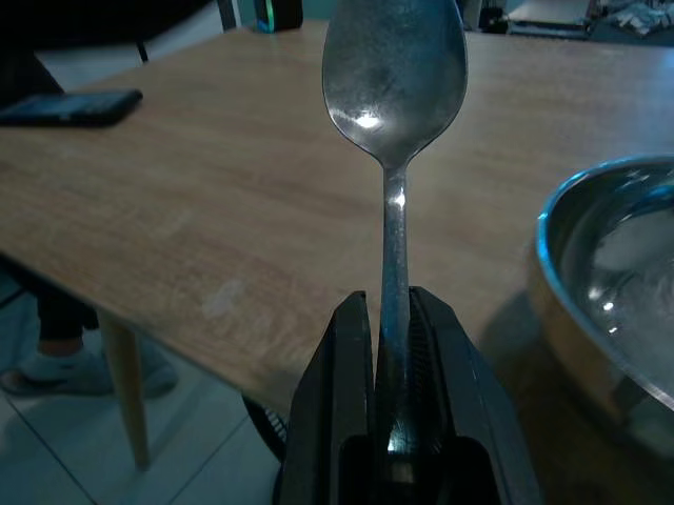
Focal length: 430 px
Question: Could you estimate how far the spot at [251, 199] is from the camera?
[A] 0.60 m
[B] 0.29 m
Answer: [B] 0.29 m

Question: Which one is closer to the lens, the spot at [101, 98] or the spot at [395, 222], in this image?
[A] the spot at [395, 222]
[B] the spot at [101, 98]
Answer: [A] the spot at [395, 222]

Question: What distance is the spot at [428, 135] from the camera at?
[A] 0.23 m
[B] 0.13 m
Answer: [B] 0.13 m

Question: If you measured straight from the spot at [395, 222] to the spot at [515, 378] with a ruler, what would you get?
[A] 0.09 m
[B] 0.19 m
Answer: [A] 0.09 m

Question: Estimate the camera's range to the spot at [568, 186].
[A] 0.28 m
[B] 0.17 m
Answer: [B] 0.17 m

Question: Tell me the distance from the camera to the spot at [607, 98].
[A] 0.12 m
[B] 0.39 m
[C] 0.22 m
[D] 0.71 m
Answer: [B] 0.39 m

